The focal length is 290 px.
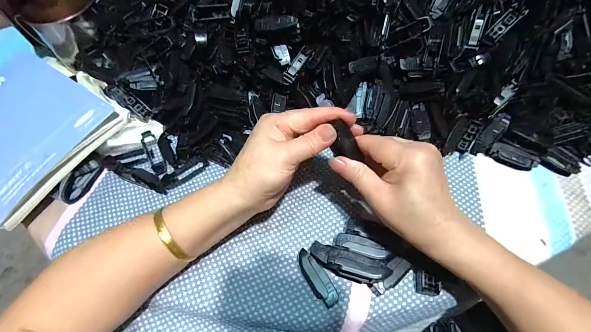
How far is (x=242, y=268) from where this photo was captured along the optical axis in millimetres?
282

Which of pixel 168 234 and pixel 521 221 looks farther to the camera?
pixel 521 221

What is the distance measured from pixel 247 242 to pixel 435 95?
0.888 feet

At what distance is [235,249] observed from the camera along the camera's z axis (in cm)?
29.1

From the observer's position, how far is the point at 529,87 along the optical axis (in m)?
0.326

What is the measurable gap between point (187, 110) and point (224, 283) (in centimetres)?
19.6

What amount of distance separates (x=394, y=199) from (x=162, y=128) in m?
0.299

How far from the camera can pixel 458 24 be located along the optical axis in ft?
1.130

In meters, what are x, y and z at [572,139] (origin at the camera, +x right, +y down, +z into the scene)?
(0.300, -0.029, 0.319)

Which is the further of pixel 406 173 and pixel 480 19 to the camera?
pixel 480 19

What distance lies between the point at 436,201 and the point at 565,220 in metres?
0.195

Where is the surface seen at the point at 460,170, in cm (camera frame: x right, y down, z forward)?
(19.0, 0.6, 33.6)

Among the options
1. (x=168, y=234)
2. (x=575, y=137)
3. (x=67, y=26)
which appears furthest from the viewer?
(x=67, y=26)

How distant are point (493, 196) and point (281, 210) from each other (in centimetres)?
25.0

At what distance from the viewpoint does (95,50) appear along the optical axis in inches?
15.67

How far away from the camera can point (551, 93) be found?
32.2 centimetres

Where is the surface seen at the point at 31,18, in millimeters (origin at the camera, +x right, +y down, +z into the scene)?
(-392, -219, 413)

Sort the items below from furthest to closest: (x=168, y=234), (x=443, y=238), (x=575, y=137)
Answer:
1. (x=575, y=137)
2. (x=168, y=234)
3. (x=443, y=238)

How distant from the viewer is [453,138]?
0.335 metres

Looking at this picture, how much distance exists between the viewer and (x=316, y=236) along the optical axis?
298 mm

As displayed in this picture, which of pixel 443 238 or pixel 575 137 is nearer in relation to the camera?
pixel 443 238

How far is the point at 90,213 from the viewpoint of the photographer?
1.052ft

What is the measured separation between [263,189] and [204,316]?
0.162 metres
